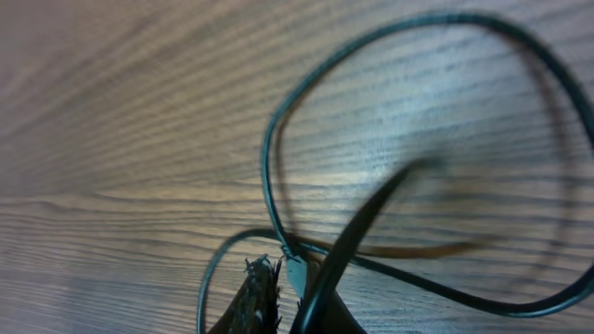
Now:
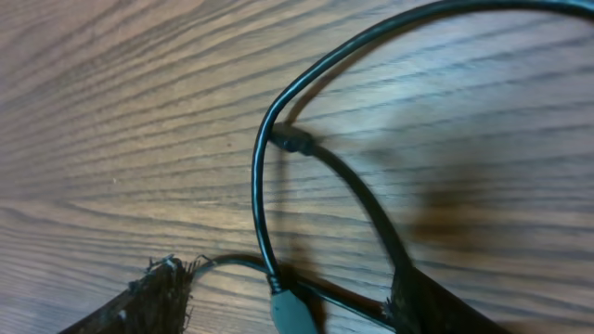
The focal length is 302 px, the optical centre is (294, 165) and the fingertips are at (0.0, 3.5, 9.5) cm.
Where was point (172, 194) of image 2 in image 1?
[175, 178]
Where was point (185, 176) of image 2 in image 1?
[185, 164]
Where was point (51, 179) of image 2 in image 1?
[79, 175]
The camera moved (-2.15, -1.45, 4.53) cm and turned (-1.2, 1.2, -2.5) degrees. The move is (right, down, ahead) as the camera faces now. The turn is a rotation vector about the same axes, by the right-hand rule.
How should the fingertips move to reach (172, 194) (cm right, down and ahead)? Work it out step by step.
Match in image 1: (175, 178)
Lens distortion: small
Without the rotation = (175, 178) rotated by (1.2, -1.2, 2.5) degrees = (167, 166)
Shift in y = 166 - 194 = -28 px
Pixels from centre = 166 - 165 = 1 px
Depth = (focal length * move down - pixels from centre * move ahead) / shift = (302 * (-1.45) - 1 * 4.53) / (-28) = (-437.9 - 4.53) / (-28) = -442.43 / (-28) = 15.8 cm
Right of the camera = (x - centre x) * depth / focal length = (172 - 294) * 15.8 / 302 = -6.4 cm
Down from the camera = (y - centre y) * depth / focal length = (194 - 165) * 15.8 / 302 = 1.5 cm
Offset = (right, down, depth) - fingertips = (-6.4, 1.5, 15.8) - (0.0, 3.5, 9.5) = (-6.4, -2.0, 6.3) cm
If I closed now, would that point be between the fingertips? no
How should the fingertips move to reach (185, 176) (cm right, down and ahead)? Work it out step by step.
Match in image 1: (185, 164)
Lens distortion: small
Without the rotation = (185, 164) rotated by (1.2, -1.2, 2.5) degrees = (178, 153)
Shift in y = 153 - 176 = -23 px
Pixels from centre = 153 - 165 = -12 px
Depth = (focal length * move down - pixels from centre * move ahead) / shift = (302 * (-1.45) - (-12) * 4.53) / (-23) = (-437.9 - (-54.36)) / (-23) = -383.54 / (-23) = 16.7 cm
Right of the camera = (x - centre x) * depth / focal length = (185 - 294) * 16.7 / 302 = -6.0 cm
Down from the camera = (y - centre y) * depth / focal length = (176 - 165) * 16.7 / 302 = 0.6 cm
Offset = (right, down, depth) - fingertips = (-6.0, 0.6, 16.7) - (0.0, 3.5, 9.5) = (-6.0, -2.9, 7.2) cm
If I closed now, would that point be between the fingertips? no
